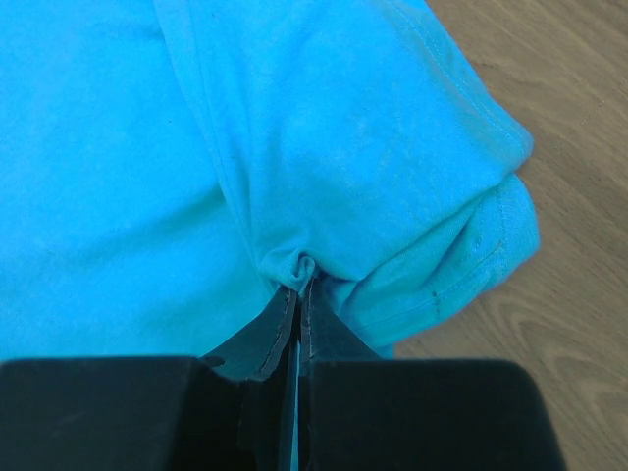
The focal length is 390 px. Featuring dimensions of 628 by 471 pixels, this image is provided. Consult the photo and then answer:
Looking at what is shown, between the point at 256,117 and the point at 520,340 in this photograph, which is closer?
the point at 256,117

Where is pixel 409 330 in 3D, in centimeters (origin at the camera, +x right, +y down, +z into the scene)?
(3.9, 3.8, 16.2)

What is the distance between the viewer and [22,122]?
0.584 ft

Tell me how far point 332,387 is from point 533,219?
0.504 ft

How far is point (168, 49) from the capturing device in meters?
0.167

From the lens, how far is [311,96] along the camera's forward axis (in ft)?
0.490

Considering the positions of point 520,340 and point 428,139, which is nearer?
point 428,139

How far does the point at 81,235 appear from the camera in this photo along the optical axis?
0.172 meters

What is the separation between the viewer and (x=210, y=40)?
16.0cm

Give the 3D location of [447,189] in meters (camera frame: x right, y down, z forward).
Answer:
(0.050, -0.018, 0.147)

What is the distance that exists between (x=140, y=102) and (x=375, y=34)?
0.108m

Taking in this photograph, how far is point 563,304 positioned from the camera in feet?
0.561

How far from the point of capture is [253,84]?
151mm

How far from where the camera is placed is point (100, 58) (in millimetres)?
178

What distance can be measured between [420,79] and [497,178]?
0.048 meters

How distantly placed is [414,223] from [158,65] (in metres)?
0.135

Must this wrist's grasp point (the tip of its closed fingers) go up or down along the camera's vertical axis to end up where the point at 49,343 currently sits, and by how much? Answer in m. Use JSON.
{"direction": "down", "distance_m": 0.028}

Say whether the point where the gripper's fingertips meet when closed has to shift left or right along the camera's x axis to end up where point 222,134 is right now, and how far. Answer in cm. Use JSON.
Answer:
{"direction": "left", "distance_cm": 3.3}

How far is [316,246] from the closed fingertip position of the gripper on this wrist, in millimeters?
17

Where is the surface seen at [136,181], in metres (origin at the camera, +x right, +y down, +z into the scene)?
(-0.080, -0.026, 0.173)

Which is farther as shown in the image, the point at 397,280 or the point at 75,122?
the point at 75,122

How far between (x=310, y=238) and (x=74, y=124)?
0.124 metres

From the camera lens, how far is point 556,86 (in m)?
0.176

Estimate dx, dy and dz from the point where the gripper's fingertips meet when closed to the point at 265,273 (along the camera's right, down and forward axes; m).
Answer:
(-0.015, -0.006, 0.003)
